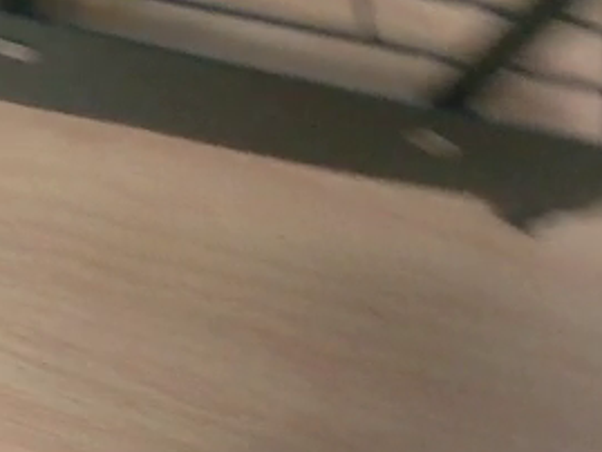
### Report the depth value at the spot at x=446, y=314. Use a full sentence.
The distance between the lens and the spot at x=446, y=314 is 25.1 centimetres.

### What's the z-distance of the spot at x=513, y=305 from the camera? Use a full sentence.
The camera's distance to the spot at x=513, y=305 comes out to 25.6 centimetres.

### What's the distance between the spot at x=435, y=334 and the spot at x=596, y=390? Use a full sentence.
The vector from the spot at x=435, y=334 to the spot at x=596, y=390 has a length of 4.7 centimetres.

